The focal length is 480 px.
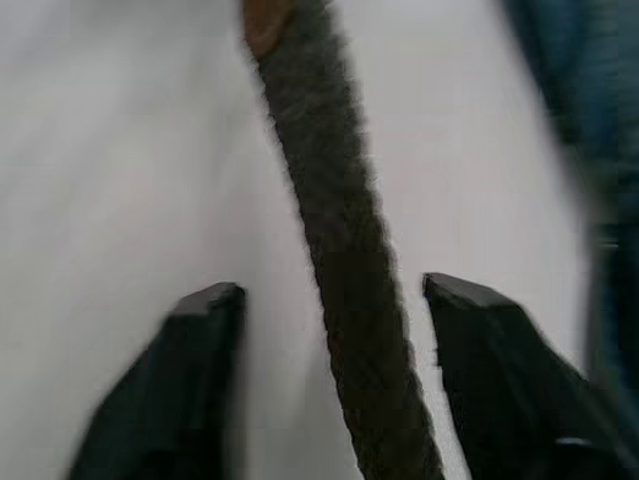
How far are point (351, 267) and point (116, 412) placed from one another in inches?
1.67

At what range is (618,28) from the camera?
8.00 inches

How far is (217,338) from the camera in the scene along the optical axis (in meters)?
0.071

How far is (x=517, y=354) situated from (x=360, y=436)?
0.033m

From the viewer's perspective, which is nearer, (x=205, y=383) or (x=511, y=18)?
(x=205, y=383)

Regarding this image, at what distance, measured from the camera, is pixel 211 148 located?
17.1 centimetres

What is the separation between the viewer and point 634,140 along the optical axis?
0.188 metres

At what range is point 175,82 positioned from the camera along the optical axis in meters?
0.185

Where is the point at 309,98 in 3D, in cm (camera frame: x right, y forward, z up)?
(-0.2, 7.8, 2.3)

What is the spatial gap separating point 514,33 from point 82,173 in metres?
0.190

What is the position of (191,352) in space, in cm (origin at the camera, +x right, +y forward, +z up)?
(-1.8, 6.7, -1.6)

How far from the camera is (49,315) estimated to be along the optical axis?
0.141 meters

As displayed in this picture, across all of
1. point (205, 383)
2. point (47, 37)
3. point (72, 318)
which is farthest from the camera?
point (47, 37)

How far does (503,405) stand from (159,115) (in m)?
0.156

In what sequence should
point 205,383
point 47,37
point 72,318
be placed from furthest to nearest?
point 47,37
point 72,318
point 205,383

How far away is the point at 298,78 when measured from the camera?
77 millimetres

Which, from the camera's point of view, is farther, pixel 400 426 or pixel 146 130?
pixel 146 130

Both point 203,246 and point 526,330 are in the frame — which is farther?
point 203,246

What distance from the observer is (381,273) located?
0.084 metres

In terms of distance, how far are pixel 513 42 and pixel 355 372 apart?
0.620 feet

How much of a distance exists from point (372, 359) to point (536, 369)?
2.7 cm

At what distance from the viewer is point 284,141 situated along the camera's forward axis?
81 mm

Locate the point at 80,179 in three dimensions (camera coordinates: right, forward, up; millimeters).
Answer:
(-82, 164, 21)
